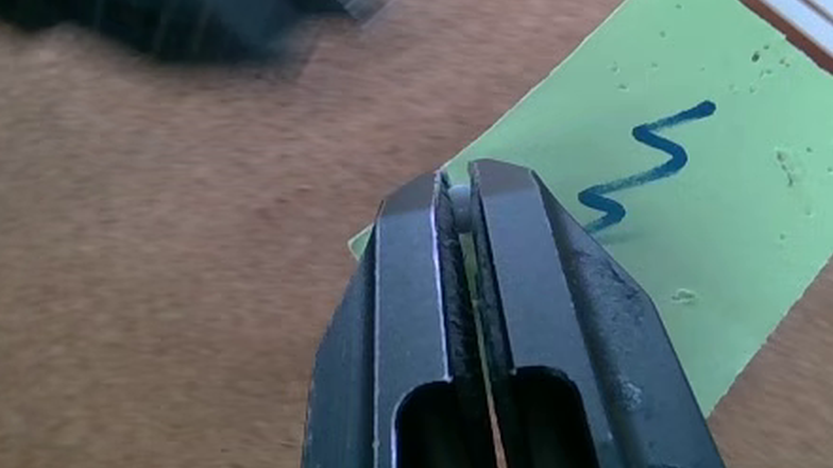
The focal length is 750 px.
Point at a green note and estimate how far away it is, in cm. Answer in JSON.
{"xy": [707, 189], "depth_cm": 11.3}
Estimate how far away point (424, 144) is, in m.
0.237
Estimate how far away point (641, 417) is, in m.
0.061
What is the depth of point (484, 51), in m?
0.258
